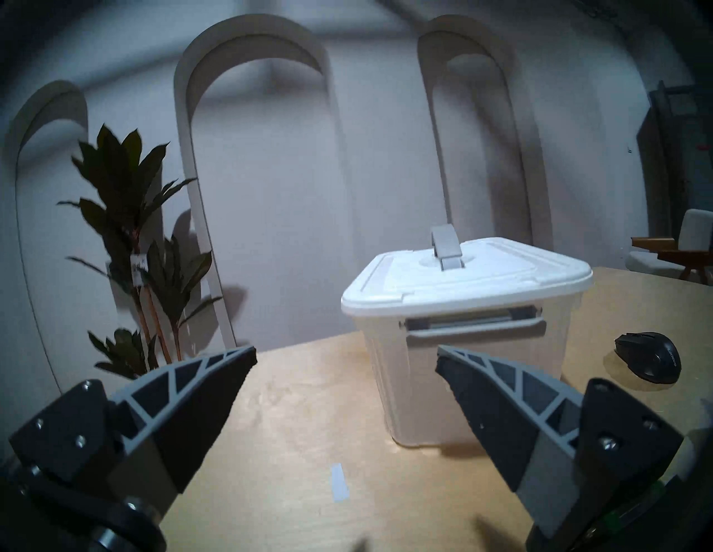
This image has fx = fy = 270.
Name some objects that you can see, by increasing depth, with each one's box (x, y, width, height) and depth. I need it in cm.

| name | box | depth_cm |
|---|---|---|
| white plastic storage box | [341, 225, 252, 221] | 18.6 |
| white tape piece | [331, 463, 18, 39] | 23.5 |
| green potted plant | [58, 125, 162, 252] | 87.9 |

